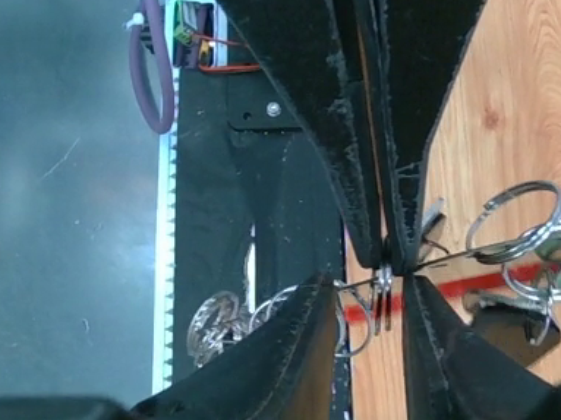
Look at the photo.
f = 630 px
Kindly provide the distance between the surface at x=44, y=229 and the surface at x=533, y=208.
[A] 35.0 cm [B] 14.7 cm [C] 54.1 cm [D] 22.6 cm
[A] 35.0 cm
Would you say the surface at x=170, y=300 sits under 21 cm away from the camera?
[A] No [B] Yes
[A] No
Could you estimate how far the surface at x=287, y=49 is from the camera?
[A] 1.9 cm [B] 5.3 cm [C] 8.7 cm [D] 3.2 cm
[C] 8.7 cm
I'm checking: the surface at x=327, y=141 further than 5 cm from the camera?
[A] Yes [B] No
[A] Yes
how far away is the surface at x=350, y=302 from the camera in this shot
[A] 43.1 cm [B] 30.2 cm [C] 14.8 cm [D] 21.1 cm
[A] 43.1 cm
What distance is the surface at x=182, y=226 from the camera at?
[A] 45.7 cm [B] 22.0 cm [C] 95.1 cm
[A] 45.7 cm
